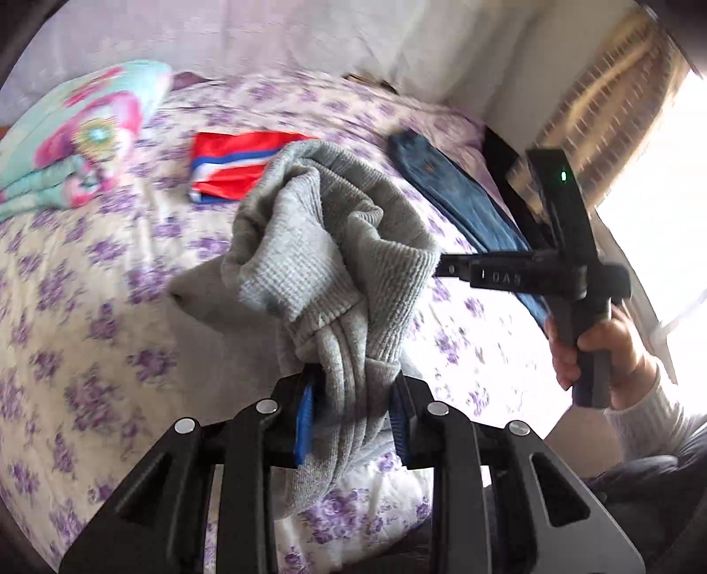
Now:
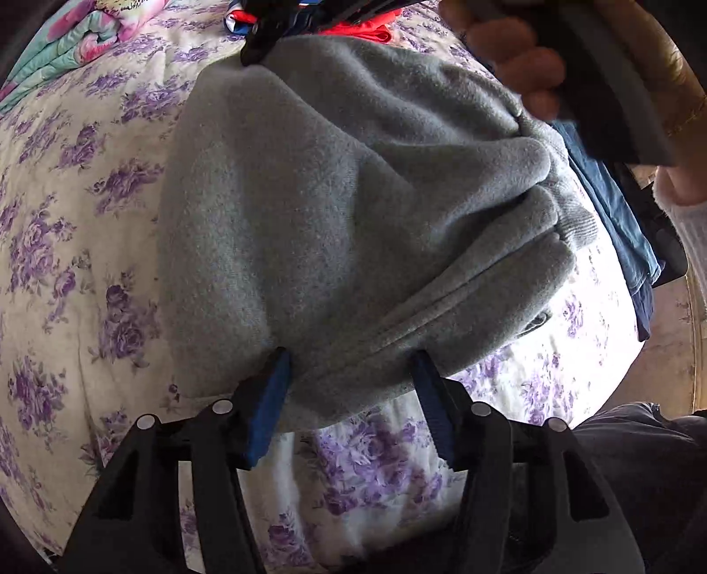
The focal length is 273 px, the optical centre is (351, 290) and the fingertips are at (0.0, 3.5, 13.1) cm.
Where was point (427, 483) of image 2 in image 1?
[371, 522]
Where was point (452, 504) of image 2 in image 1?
[393, 535]
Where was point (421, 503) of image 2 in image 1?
[371, 534]
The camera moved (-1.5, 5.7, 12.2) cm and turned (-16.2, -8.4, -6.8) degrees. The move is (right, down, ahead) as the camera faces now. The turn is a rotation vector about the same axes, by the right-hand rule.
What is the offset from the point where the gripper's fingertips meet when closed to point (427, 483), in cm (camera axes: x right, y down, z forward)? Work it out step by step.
Same point in image 1: (371, 522)
Lens distortion: too large to triangulate
Depth ≈ 12.5 cm
Right of the camera ≈ 4.4 cm
Down from the camera ≈ 11.3 cm
Offset = (right, down, depth) − fingertips = (4.4, 11.3, 12.5) − (0.0, 3.5, 13.1) = (4.4, 7.8, -0.6) cm
Between the fingers? no
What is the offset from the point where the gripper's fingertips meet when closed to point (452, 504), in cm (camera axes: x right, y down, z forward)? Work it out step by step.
Same point in image 1: (393, 535)
Lens distortion: too large to triangulate
Depth ≈ 12.6 cm
Right of the camera ≈ 6.5 cm
Down from the camera ≈ 13.8 cm
Offset = (right, down, depth) − fingertips = (6.5, 13.8, 12.6) − (0.0, 3.5, 13.1) = (6.5, 10.3, -0.5) cm
Between the fingers? no
